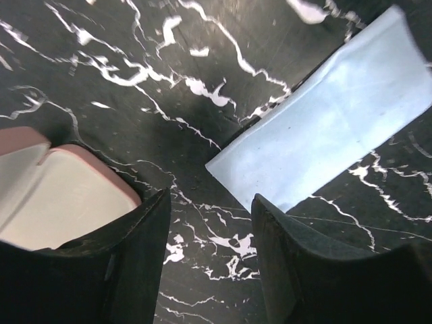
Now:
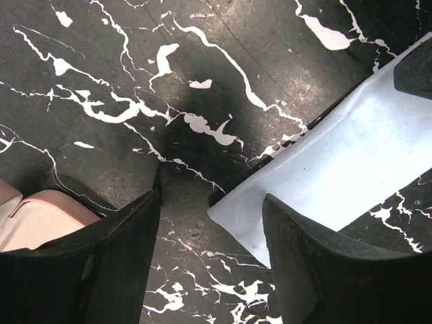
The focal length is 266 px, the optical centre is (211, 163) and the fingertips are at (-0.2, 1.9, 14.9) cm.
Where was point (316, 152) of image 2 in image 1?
[298, 112]
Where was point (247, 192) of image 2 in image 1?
[239, 148]
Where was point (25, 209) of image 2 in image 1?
[51, 159]
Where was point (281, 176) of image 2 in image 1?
[269, 135]
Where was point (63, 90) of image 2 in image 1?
[85, 58]
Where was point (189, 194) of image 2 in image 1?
[189, 150]
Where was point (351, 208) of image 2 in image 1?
[331, 166]
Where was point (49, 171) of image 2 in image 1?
[71, 128]
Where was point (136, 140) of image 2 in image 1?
[145, 101]
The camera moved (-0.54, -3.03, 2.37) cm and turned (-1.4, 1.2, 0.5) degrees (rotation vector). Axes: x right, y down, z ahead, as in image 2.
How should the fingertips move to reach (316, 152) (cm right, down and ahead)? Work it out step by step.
Match in image 1: (298, 112)
Lens distortion: small
With the camera's turn undone = (298, 112) rotated by (1.4, -1.2, -0.5) degrees = (292, 105)
Shift in y = 105 - 152 = -47 px
Pixels from centre = 105 - 163 = -58 px
Depth = (focal length * move down - pixels from centre * move ahead) / shift = (266 * (-3.03) - (-58) * 2.37) / (-47) = (-805.98 - (-137.46)) / (-47) = -668.52 / (-47) = 14.2 cm
Right of the camera = (x - centre x) * depth / focal length = (316 - 211) * 14.2 / 266 = 5.6 cm
Down from the camera = (y - centre y) * depth / focal length = (152 - 163) * 14.2 / 266 = -0.6 cm
Offset = (right, down, depth) - fingertips = (5.6, -0.6, 14.2) - (-0.2, 1.9, 14.9) = (5.8, -2.5, -0.7) cm
Between the fingers? no
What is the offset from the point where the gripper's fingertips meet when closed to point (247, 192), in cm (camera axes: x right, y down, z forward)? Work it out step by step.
Match in image 1: (239, 148)
Lens distortion: small
With the camera's turn undone = (239, 148) rotated by (1.4, -1.2, -0.5) degrees = (233, 141)
Shift in y = 141 - 192 = -51 px
Pixels from centre = 141 - 163 = -22 px
Depth = (focal length * move down - pixels from centre * move ahead) / shift = (266 * (-3.03) - (-22) * 2.37) / (-51) = (-805.98 - (-52.14)) / (-51) = -753.84 / (-51) = 14.8 cm
Right of the camera = (x - centre x) * depth / focal length = (247 - 211) * 14.8 / 266 = 2.0 cm
Down from the camera = (y - centre y) * depth / focal length = (192 - 163) * 14.8 / 266 = 1.6 cm
Offset = (right, down, depth) - fingertips = (2.0, 1.6, 14.8) - (-0.2, 1.9, 14.9) = (2.2, -0.3, -0.1) cm
Between the fingers? maybe
